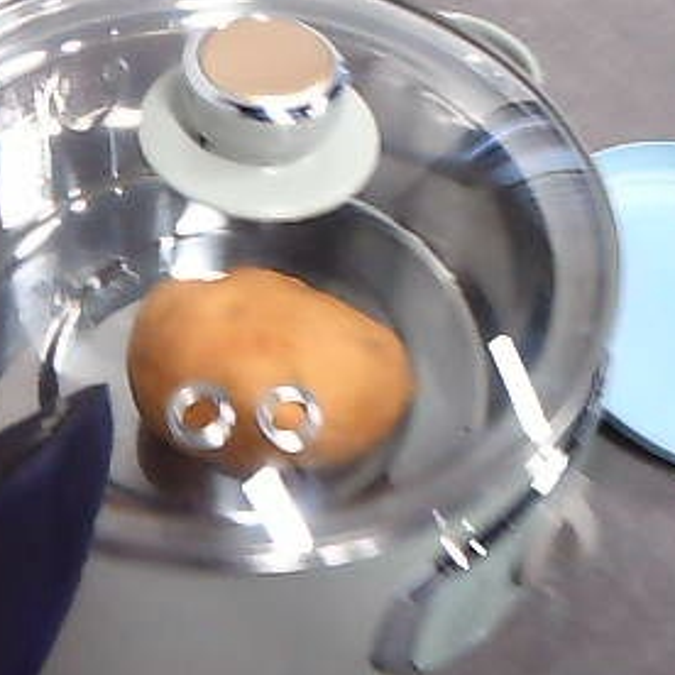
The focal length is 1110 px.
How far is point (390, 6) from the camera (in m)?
0.44
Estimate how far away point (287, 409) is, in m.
0.29
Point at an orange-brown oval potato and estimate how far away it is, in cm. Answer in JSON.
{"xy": [253, 331], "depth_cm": 34.7}
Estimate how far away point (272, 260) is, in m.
0.44
